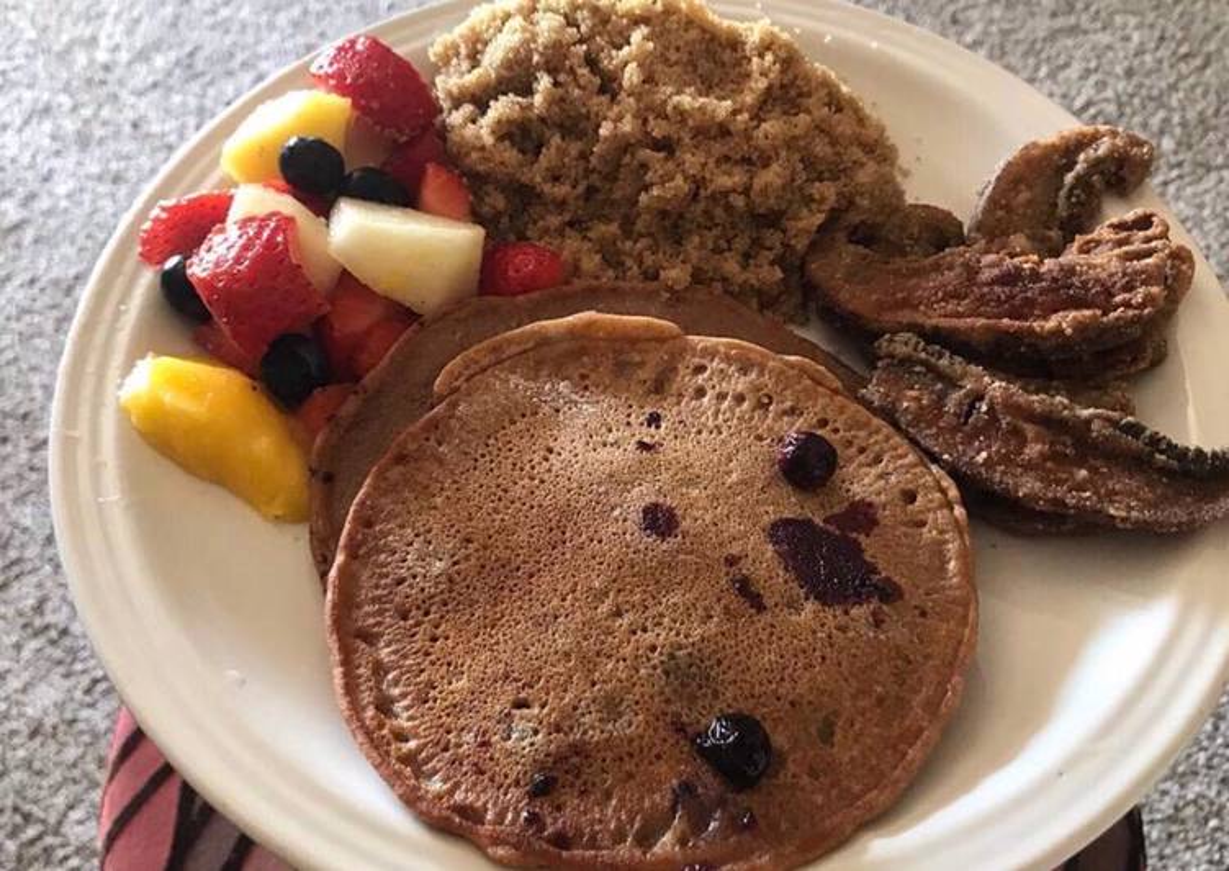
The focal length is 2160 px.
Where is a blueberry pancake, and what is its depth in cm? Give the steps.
Position in the image: (488, 321)
Edge pixels: (316, 444), (729, 297)
Size in the image = √((729 − 316)² + (444 − 297)²) = 438 px
Physical size ≈ 9.6 cm
Distance from the camera = focal length × physical size / size in the image = 2160 × 9.6 / 438 = 47.3 cm
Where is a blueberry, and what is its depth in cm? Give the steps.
Position in the image: (735, 749)
Edge pixels: (709, 724), (763, 775)
Size in the image = √((763 − 709)² + (775 − 724)²) = 74 px
Physical size ≈ 1.4 cm
Distance from the camera = focal length × physical size / size in the image = 2160 × 1.4 / 74 = 40.9 cm
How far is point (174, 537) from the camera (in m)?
0.45
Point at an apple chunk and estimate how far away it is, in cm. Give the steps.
Position in the image: (406, 252)
Edge pixels: (329, 226), (478, 275)
Size in the image = √((478 − 329)² + (275 − 226)²) = 157 px
Physical size ≈ 3.4 cm
Distance from the camera = focal length × physical size / size in the image = 2160 × 3.4 / 157 = 46.8 cm
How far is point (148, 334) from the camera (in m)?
0.48
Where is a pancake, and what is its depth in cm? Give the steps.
Position in the image: (645, 604)
Edge pixels: (331, 585), (974, 624)
Size in the image = √((974 − 331)² + (624 − 585)²) = 644 px
Physical size ≈ 12.8 cm
Distance from the camera = focal length × physical size / size in the image = 2160 × 12.8 / 644 = 42.9 cm
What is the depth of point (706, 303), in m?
0.48
